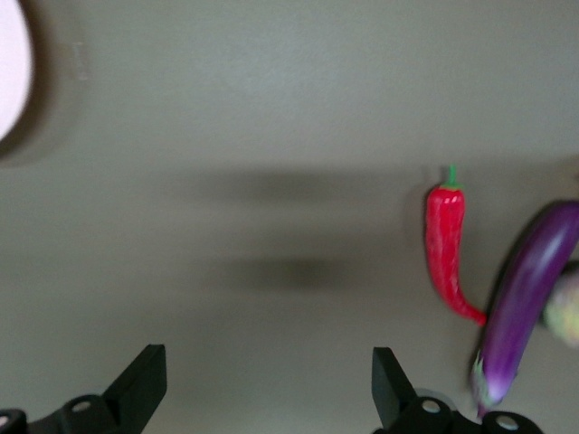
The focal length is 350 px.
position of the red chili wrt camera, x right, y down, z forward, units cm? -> (13.4, -1.6, 30.5)
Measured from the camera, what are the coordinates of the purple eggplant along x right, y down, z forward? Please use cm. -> (22.5, 3.8, 31.8)
